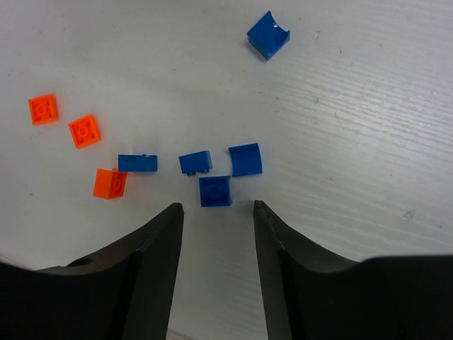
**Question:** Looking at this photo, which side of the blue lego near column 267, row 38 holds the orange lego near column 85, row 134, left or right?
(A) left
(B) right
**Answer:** (A)

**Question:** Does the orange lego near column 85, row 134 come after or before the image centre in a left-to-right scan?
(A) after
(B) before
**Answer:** (B)

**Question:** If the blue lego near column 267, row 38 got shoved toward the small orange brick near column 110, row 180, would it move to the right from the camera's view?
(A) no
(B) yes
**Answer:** (A)

